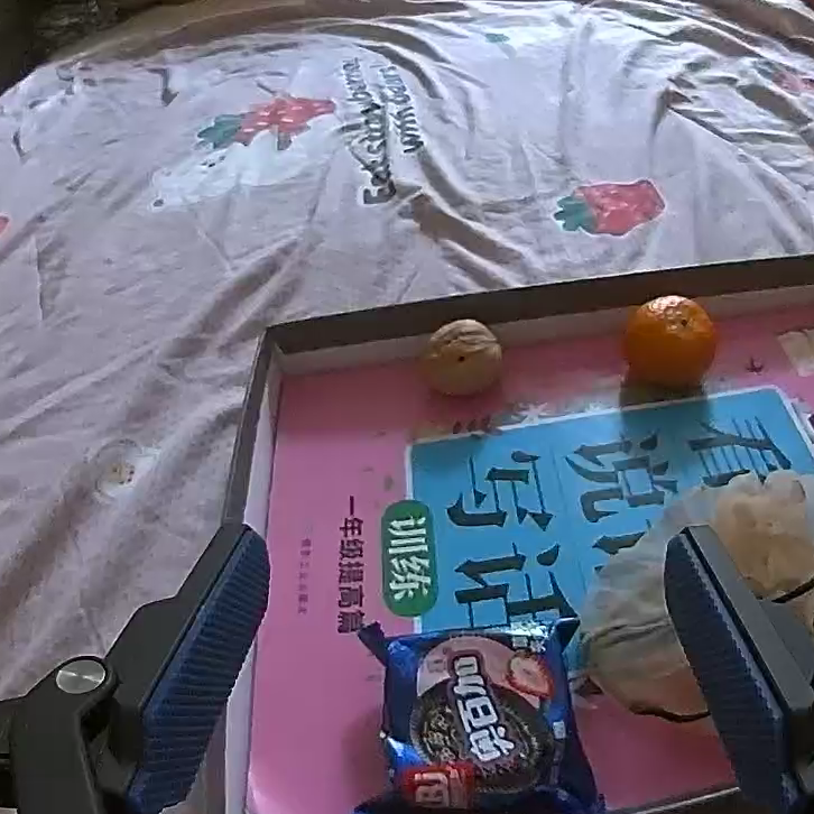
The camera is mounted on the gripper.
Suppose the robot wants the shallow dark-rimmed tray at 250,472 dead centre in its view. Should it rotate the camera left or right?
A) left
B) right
A
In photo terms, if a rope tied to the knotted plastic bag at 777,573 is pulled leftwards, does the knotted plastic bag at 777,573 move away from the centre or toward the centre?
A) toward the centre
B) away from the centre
A
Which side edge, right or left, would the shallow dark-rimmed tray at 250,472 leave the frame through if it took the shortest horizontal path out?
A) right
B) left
B
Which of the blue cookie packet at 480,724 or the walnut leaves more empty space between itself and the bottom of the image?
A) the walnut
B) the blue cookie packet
A
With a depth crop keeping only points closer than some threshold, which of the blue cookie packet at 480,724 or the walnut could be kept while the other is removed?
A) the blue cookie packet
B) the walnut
A
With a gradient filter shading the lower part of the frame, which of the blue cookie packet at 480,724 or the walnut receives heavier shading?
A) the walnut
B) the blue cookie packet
B
